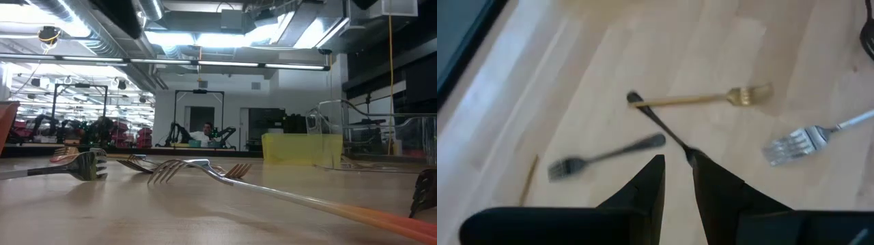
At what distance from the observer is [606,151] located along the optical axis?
304mm

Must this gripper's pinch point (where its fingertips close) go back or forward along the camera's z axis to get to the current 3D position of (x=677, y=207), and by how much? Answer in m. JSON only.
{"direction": "forward", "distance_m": 0.156}

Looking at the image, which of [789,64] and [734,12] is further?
[734,12]

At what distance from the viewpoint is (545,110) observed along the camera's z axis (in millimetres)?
344

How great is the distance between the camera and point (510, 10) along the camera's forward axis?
425 mm

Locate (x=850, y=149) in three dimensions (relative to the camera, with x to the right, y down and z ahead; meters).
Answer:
(0.216, 0.027, 0.244)

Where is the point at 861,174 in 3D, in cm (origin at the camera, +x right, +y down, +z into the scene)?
(22.0, 5.4, 23.6)

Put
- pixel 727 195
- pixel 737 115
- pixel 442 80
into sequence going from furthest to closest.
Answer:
pixel 442 80 > pixel 737 115 > pixel 727 195

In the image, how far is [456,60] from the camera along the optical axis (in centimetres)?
40.8

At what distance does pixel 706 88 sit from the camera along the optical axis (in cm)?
29.9

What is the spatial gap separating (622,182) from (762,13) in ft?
1.000

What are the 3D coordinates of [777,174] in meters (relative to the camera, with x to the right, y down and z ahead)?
(0.138, 0.057, 0.252)

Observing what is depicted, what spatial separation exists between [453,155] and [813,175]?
0.521 metres

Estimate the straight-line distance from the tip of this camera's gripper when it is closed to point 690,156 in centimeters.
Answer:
17.3

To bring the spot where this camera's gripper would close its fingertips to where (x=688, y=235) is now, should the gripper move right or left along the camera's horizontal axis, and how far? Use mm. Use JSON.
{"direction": "right", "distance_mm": 26}

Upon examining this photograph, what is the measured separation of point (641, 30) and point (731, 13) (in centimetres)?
13.7

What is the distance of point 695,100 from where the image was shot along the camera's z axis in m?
0.296

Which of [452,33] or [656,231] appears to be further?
[452,33]

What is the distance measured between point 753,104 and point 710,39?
0.114m

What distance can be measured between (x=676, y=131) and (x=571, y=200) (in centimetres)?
16.8

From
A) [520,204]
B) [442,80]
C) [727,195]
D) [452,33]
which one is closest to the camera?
[727,195]

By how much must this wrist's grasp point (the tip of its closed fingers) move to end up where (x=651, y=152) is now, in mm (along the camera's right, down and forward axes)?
(-17, 17, 181)

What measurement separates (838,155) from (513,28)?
1.788 ft

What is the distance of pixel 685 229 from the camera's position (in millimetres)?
257

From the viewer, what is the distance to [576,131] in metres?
0.322

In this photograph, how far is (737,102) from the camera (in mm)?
283

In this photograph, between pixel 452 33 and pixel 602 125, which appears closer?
pixel 602 125
